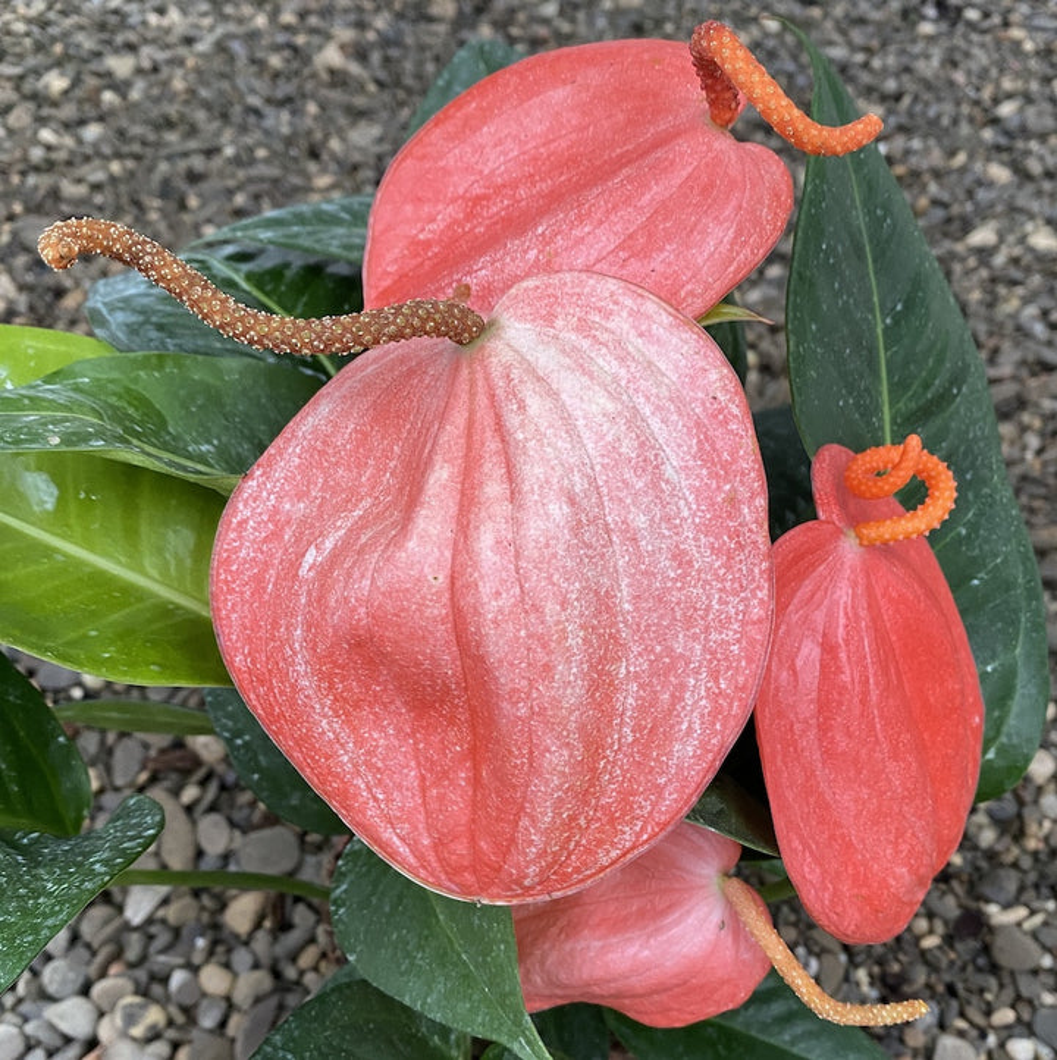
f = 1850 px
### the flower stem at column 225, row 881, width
The flower stem at column 225, row 881 is roughly 0.2 inches across.

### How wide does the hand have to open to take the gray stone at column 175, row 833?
The gray stone at column 175, row 833 is roughly 0.4 inches across.

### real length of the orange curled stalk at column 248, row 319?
Lengthwise, the orange curled stalk at column 248, row 319 comes in at around 2.9 inches.

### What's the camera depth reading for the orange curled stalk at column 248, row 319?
The z-distance from the camera to the orange curled stalk at column 248, row 319 is 11.9 inches.

